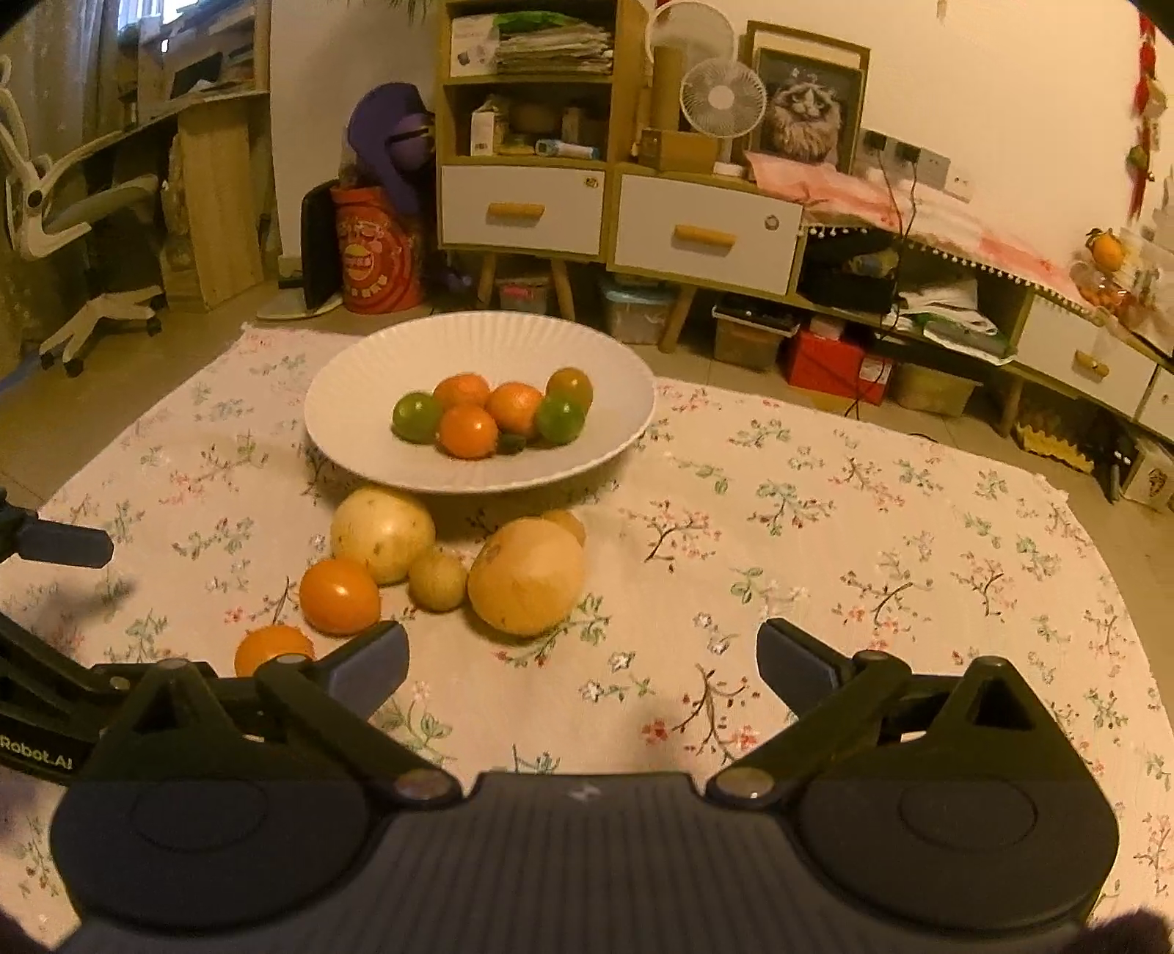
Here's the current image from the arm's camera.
Q: Planning a pinch grasp on the pale yellow round fruit at 527,574: how wide is it? No need to be exact.
A: Approximately 46 millimetres.
Q: closest to cam between the pale yellow round fruit at 527,574 and the floral cloth at 743,511?
A: The pale yellow round fruit is nearer.
Q: What is the Euclidean distance between the white ribbed shallow plate at 352,395 and the floral cloth at 743,511? No need to be exact.
A: Straight line: 246 millimetres.
